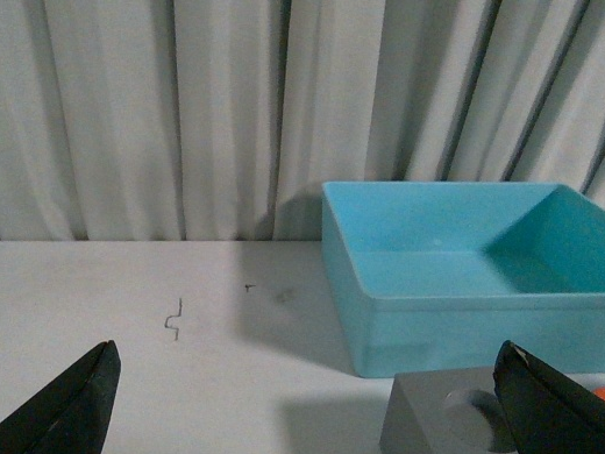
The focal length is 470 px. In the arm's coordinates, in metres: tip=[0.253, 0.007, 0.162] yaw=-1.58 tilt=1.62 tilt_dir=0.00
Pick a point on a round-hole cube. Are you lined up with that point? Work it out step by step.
Round-hole cube: pixel (441, 439)
Going straight down, the gripper lands: below the picture
Offset right in the picture ≈ 0.111 m
Offset up in the picture ≈ 0.117 m
Picture right, in the arm's axes = (cos(yaw), sin(yaw)) = (cos(-1.58), sin(-1.58)) = (-0.009, -1.000)
Picture up, in the arm's axes = (-sin(yaw), cos(yaw)) = (1.000, -0.009)
Move = offset right · picture right + offset up · picture up = 0.111 · (-0.009, -1.000) + 0.117 · (1.000, -0.009) = (0.116, -0.112) m
Target = tip + move = (0.253, 0.007) + (0.116, -0.112) = (0.369, -0.105) m
Length of the move = √(0.116² + (-0.112)²) = 0.161 m
Lined up (within 0.02 m)? 0.161 ≥ 0.02, so no
